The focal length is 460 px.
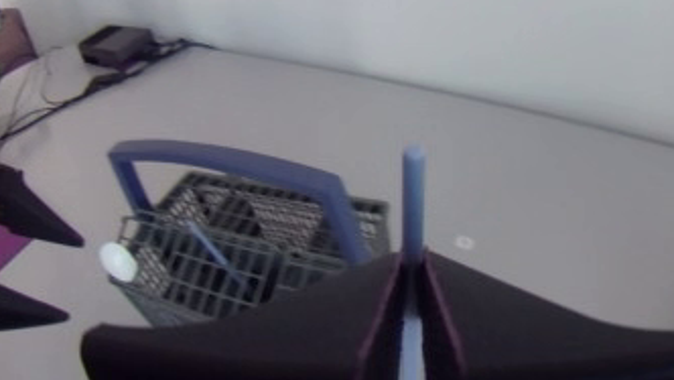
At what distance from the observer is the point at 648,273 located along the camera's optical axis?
15.67 inches

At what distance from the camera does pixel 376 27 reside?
2.339ft

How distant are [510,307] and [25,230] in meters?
0.408

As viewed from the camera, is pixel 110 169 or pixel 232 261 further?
pixel 110 169

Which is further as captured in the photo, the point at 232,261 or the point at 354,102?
the point at 354,102

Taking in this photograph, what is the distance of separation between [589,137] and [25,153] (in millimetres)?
1035

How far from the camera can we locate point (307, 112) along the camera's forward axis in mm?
721

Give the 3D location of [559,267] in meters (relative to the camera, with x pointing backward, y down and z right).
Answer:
(-0.434, 0.085, 0.226)

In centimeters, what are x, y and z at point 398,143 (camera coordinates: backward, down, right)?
(-63.0, -6.4, 8.5)

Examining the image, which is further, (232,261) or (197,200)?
(197,200)

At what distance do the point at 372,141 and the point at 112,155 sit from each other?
380 mm

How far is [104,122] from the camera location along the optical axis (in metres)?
0.826

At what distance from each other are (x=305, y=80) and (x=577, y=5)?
47.2 centimetres

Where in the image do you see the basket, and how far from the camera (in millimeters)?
[244,238], 372 millimeters

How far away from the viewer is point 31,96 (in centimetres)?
102.0

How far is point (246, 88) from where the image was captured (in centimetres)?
81.7

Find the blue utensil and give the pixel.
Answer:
(415,196)

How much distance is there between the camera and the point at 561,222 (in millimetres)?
474

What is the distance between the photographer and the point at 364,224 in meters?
0.373
